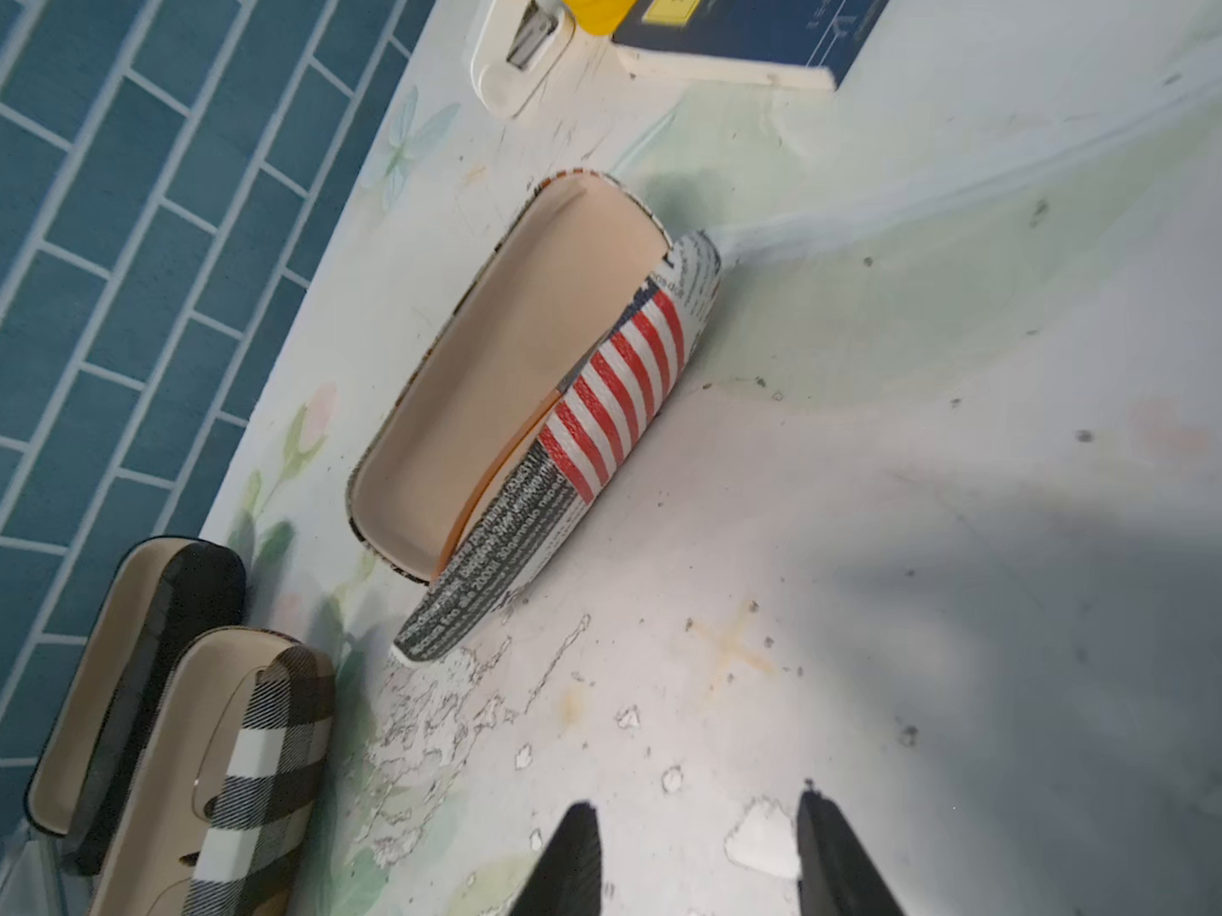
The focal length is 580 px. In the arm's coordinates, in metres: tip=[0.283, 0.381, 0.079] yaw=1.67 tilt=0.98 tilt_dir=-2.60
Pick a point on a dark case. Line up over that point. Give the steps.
Dark case: pixel (161, 622)
Spot straight below the gripper: (834, 792)
Gap right in the picture ≈ -0.332 m
Gap up in the picture ≈ 0.061 m
Picture right, in the arm's axes = (cos(yaw), sin(yaw)) = (cos(1.67), sin(1.67)) = (-0.099, 0.995)
Picture up, in the arm's axes = (-sin(yaw), cos(yaw)) = (-0.995, -0.099)
Move = gap right × picture right + gap up × picture up = -0.332 × (-0.099, 0.995) + 0.061 × (-0.995, -0.099) = (-0.028, -0.336) m
Goal = tip + move = (0.283, 0.381) + (-0.028, -0.336) = (0.255, 0.045) m
Distance to move = √((-0.028)² + (-0.336)²) = 0.337 m
Lined up to begin with (within 0.02 m)? 0.337 ≥ 0.02, so no
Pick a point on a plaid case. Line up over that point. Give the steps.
Plaid case: pixel (252, 764)
Spot straight below the gripper: (834, 792)
Gap right in the picture ≈ -0.211 m
Gap up in the picture ≈ 0.002 m
Picture right, in the arm's axes = (cos(yaw), sin(yaw)) = (cos(1.67), sin(1.67)) = (-0.099, 0.995)
Picture up, in the arm's axes = (-sin(yaw), cos(yaw)) = (-0.995, -0.099)
Move = gap right × picture right + gap up × picture up = -0.211 × (-0.099, 0.995) + 0.002 × (-0.995, -0.099) = (0.019, -0.210) m
Goal = tip + move = (0.283, 0.381) + (0.019, -0.210) = (0.302, 0.171) m
Distance to move = √(0.019² + (-0.210)²) = 0.211 m
Lined up to begin with (within 0.02 m)? 0.211 ≥ 0.02, so no
